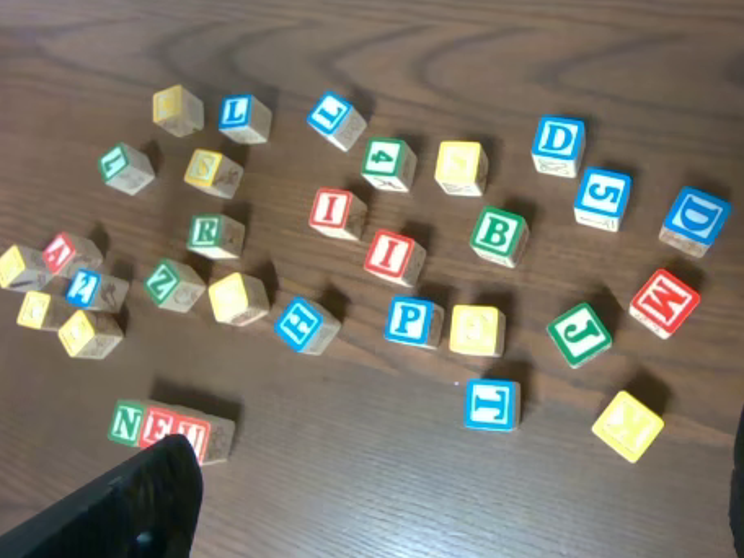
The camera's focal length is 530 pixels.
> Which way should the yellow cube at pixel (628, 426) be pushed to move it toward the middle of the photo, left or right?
left
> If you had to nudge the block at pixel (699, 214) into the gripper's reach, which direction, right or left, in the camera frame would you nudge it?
left
